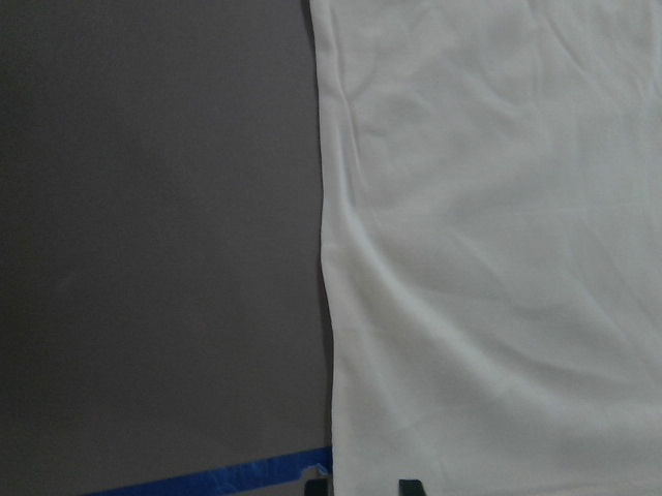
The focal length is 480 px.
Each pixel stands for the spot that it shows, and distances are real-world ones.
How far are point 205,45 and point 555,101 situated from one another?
150 mm

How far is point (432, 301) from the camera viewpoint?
0.641ft

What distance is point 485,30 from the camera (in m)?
0.201

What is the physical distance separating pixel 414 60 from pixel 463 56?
23 mm

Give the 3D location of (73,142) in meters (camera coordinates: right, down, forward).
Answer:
(-0.088, -0.037, 0.164)

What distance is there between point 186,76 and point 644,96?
0.668 feet

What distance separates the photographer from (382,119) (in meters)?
0.192

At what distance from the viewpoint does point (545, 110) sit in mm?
211

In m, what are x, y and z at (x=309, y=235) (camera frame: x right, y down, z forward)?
(-0.008, -0.006, 0.184)

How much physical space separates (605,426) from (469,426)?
2.72 inches

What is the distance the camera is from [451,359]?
0.645ft

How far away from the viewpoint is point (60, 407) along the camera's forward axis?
0.163 m

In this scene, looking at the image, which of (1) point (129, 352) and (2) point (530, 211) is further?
(2) point (530, 211)

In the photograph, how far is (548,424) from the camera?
0.682 feet

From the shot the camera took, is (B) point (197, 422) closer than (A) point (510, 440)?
Yes

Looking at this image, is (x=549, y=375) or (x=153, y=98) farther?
(x=549, y=375)

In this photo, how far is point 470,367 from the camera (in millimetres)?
199

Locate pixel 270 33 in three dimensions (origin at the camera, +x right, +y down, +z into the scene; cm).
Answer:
(-2.3, -8.1, 18.0)

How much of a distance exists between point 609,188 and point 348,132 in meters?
0.125

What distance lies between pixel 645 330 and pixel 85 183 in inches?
9.61

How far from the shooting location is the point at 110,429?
0.167m
